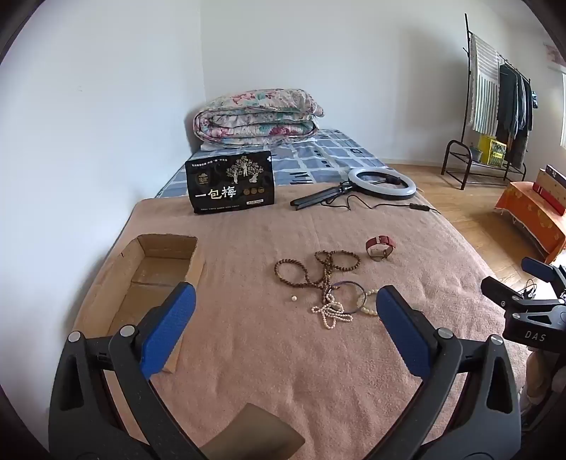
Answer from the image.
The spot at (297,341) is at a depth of 289 mm.
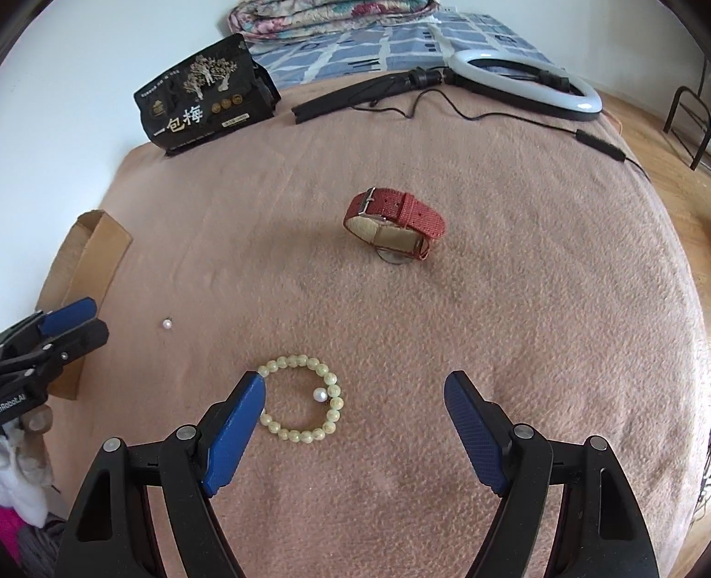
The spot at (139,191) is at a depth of 376 mm.
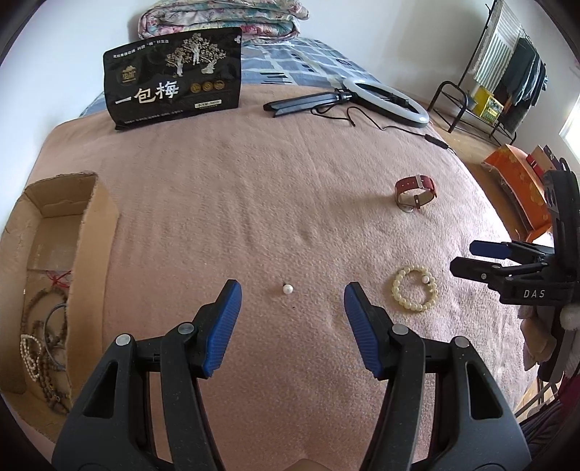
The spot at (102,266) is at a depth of 152 mm.
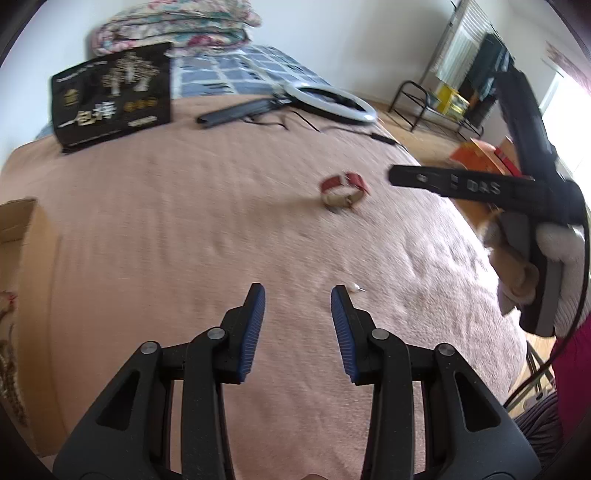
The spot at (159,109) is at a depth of 293 mm.
